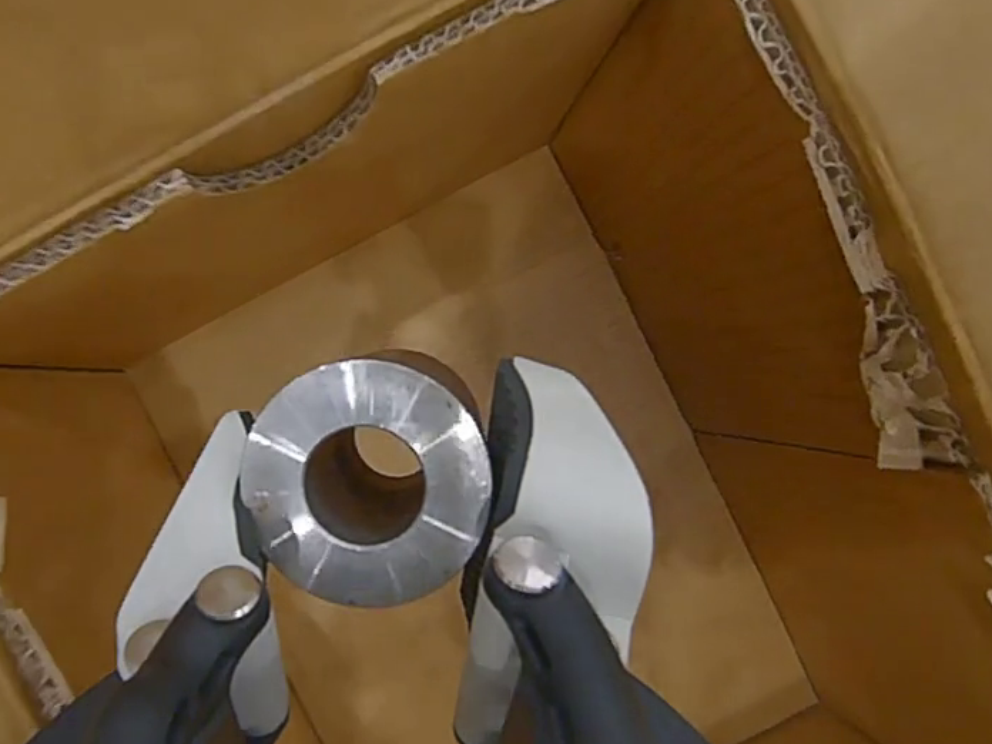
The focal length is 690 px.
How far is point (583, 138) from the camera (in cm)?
26.9
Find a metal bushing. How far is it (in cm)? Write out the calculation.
Position in the image: (294, 532)
Opposite edges: (319, 367), (416, 599)
Size in pixels = √((416 − 319)² + (599 − 367)²) = 251 px
Actual size ≈ 3.7 cm
Distance from the camera = focal length × actual size ÷ size in pixels = 690 × 3.7 ÷ 251 = 10.2 cm
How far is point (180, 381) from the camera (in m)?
0.313
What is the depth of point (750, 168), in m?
0.183
